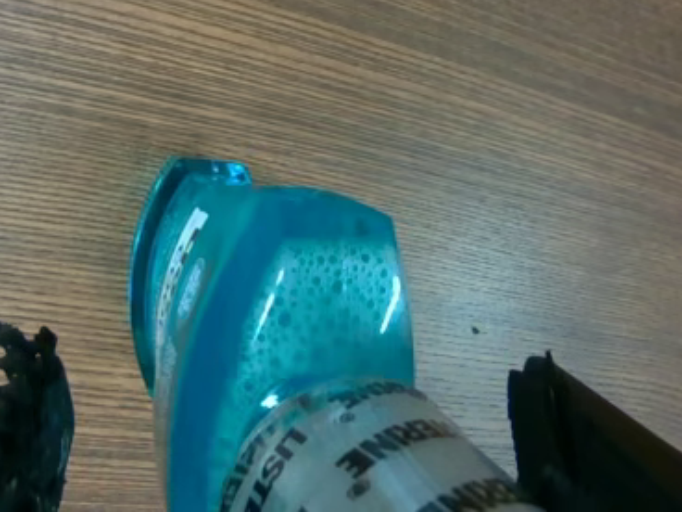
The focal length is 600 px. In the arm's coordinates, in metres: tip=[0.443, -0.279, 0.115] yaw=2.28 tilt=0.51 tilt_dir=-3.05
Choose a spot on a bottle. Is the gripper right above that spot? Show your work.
Bottle: pixel (267, 307)
Spot straight below the gripper: (292, 392)
Error right in the image ≈ -0.005 m
Error up in the image ≈ 0.015 m
Image right, in the arm's axes = (cos(yaw), sin(yaw)) = (cos(2.28), sin(2.28)) = (-0.651, 0.759)
Image up, in the arm's axes = (-sin(yaw), cos(yaw)) = (-0.759, -0.651)
Move = error right × image right + error up × image up = -0.005 × (-0.651, 0.759) + 0.015 × (-0.759, -0.651) = (-0.008, -0.014) m
Target = tip + move = (0.443, -0.279) + (-0.008, -0.014) = (0.435, -0.293) m
Length of the move = √((-0.008)² + (-0.014)²) = 0.016 m
Lined up (within 0.02 m)? 0.016 < 0.02, so yes
